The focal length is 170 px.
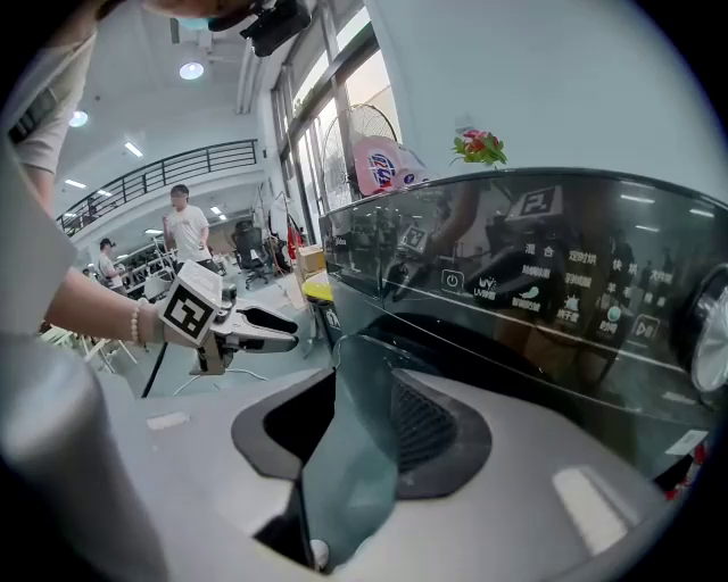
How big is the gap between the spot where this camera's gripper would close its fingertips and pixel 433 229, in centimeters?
11.8

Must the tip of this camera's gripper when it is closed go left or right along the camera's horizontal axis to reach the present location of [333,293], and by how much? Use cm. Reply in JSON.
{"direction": "left", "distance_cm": 5.2}

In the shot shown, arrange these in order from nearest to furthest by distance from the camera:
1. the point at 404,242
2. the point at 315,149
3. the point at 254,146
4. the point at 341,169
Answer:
1. the point at 404,242
2. the point at 341,169
3. the point at 315,149
4. the point at 254,146

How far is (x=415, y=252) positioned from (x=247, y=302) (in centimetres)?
26.8

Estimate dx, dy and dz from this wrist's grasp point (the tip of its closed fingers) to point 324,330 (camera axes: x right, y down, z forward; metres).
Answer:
(-0.196, 0.211, 0.841)

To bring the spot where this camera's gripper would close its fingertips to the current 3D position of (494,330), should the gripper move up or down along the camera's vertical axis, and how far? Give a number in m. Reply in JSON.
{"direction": "up", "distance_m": 0.019}

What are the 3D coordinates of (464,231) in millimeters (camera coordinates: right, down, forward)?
(73, -37, 106)

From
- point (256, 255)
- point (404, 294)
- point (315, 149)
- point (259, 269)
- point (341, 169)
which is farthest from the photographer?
point (259, 269)

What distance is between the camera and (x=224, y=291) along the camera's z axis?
0.682ft

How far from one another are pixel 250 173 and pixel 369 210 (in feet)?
16.735

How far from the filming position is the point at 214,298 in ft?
0.548

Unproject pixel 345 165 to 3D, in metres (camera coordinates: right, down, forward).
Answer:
(-0.172, -1.353, 1.719)

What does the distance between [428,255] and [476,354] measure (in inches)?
3.68

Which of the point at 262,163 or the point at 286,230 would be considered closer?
the point at 286,230

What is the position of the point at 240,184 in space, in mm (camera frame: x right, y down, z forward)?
(-3006, -2500, 3427)

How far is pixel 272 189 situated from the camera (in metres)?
3.232

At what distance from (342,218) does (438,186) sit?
0.157 metres

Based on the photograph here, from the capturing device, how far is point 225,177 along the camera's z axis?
3.173 metres

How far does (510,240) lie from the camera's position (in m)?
0.083

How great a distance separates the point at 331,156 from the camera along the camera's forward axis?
183.7 centimetres

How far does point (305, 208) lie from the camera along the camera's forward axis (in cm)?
288.6

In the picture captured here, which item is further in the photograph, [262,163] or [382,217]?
[262,163]

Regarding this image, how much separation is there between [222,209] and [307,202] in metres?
3.395

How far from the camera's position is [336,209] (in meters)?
0.258

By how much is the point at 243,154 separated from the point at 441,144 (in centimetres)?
500.5

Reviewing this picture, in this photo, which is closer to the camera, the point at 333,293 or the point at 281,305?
the point at 333,293

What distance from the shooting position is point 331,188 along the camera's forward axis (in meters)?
2.087
